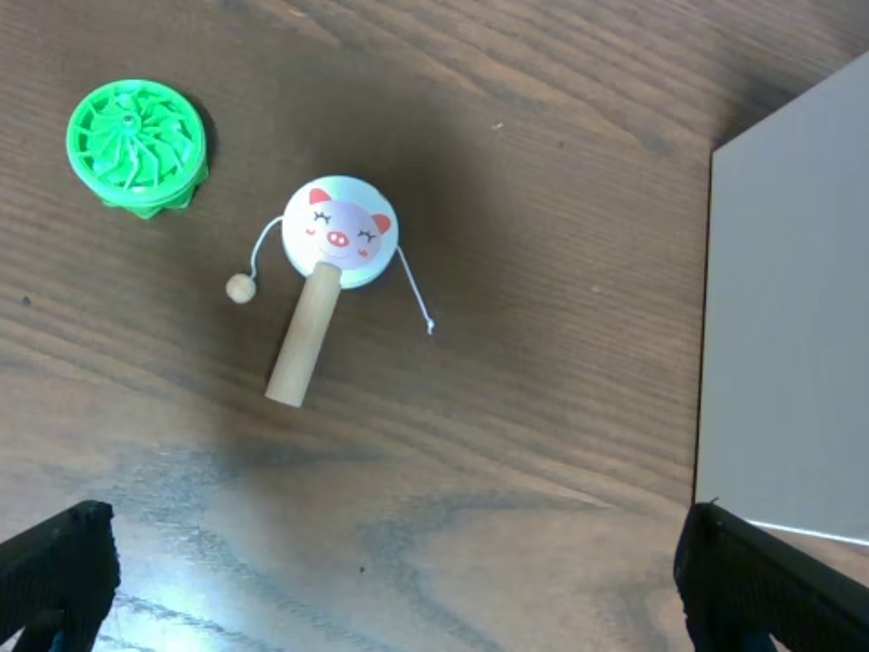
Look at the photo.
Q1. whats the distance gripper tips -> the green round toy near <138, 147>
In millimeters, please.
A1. The Euclidean distance from the gripper fingertips to the green round toy near <138, 147> is 191 millimeters.

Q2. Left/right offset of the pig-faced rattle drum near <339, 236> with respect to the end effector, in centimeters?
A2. For the fingers to line up with the pig-faced rattle drum near <339, 236>, the hand should shift 2.0 centimeters to the left.

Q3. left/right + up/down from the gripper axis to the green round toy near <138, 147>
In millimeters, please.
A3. The sideways and vertical offset from the gripper's axis to the green round toy near <138, 147> is 96 millimeters to the left and 35 millimeters up.

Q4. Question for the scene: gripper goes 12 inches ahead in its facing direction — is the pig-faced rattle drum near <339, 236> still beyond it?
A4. no

